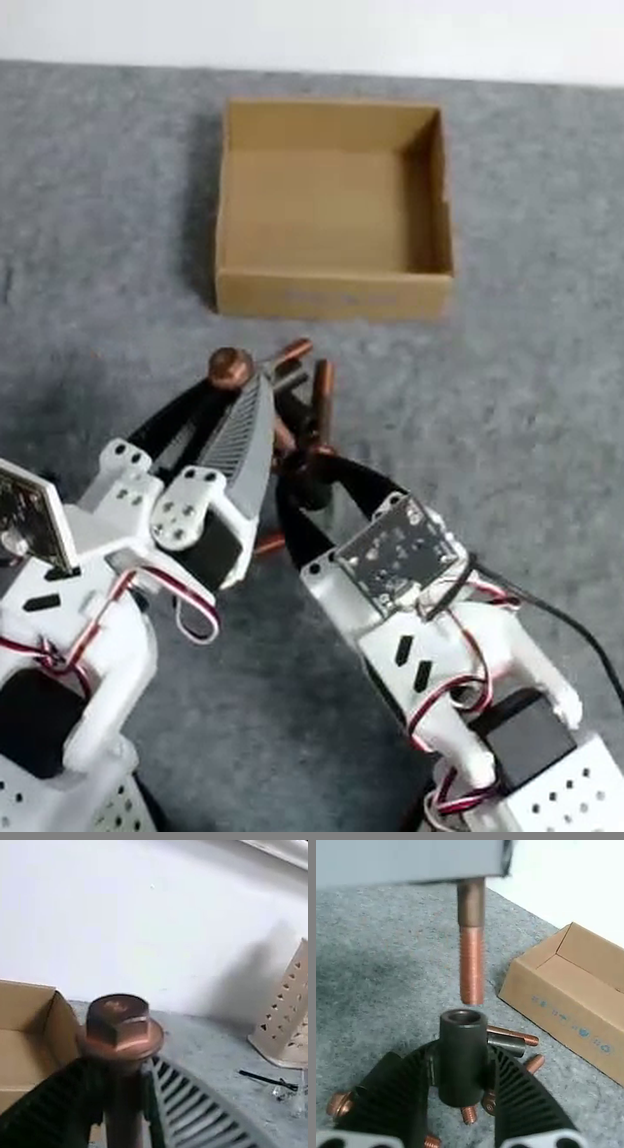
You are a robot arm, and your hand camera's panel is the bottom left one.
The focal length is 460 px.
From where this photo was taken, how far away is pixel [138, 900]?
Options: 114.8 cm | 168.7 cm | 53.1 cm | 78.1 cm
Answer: 53.1 cm
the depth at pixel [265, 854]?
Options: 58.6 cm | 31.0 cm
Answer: 58.6 cm
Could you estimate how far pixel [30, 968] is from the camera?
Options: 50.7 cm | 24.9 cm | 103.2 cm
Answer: 50.7 cm
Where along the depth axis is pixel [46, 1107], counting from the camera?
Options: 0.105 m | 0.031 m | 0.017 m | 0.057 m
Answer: 0.105 m
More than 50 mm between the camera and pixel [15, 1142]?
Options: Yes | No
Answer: Yes
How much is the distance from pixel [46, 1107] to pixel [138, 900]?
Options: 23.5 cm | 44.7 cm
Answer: 44.7 cm
